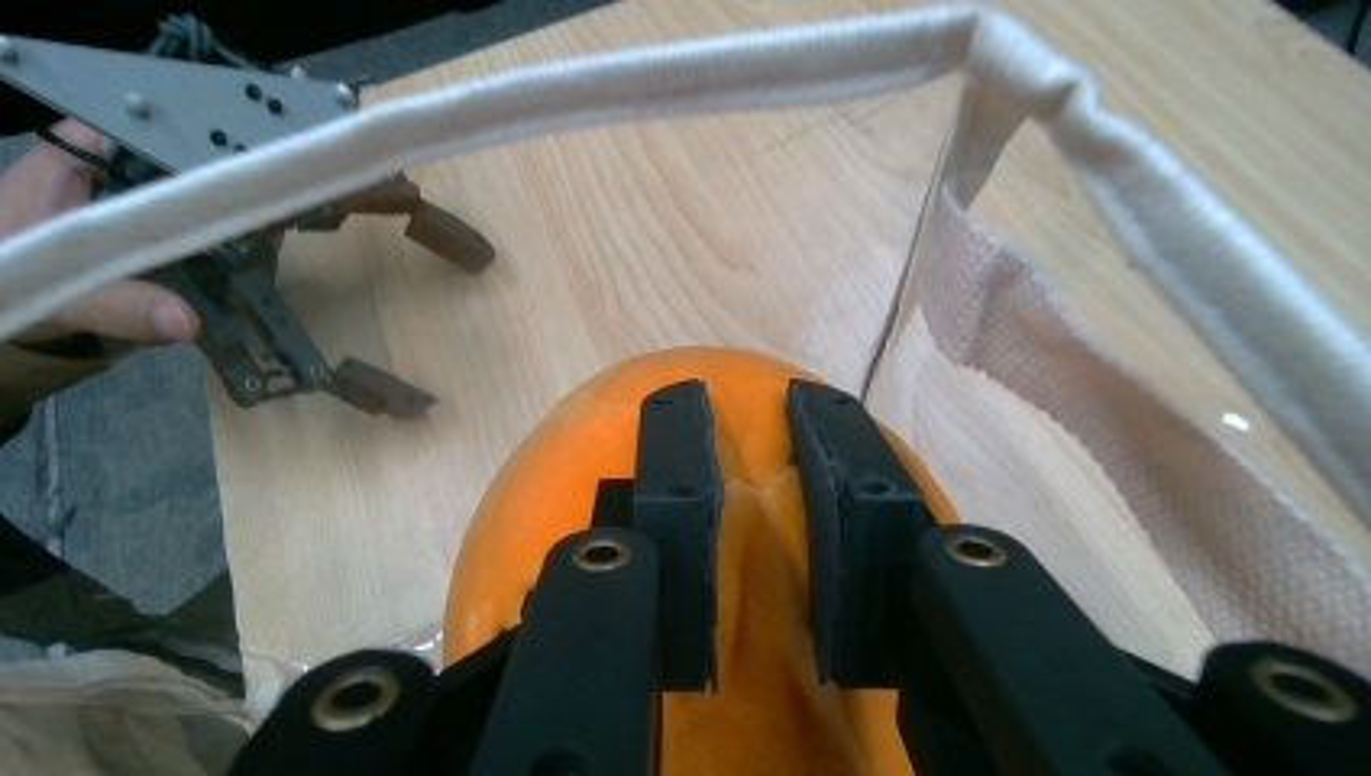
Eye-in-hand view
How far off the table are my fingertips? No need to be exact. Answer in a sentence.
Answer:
I'd estimate 17 cm.
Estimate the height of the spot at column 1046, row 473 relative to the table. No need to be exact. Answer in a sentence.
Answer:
It's 0 cm up.
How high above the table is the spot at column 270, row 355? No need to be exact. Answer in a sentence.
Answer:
It's 5 cm up.
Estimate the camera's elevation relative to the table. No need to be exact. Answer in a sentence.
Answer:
It's 27 cm up.
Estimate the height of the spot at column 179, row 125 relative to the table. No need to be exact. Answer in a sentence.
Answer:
Its height is 13 cm.
